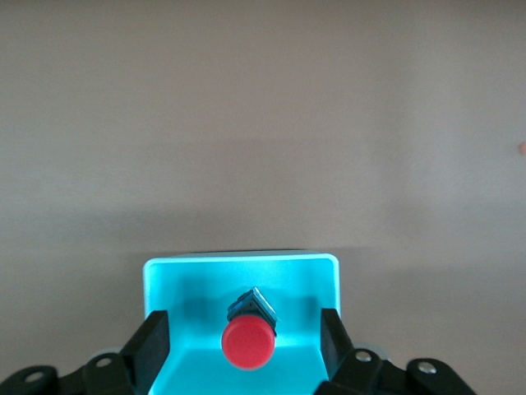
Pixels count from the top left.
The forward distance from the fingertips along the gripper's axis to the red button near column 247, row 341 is 0.05 meters.
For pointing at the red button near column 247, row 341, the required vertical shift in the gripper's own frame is down.
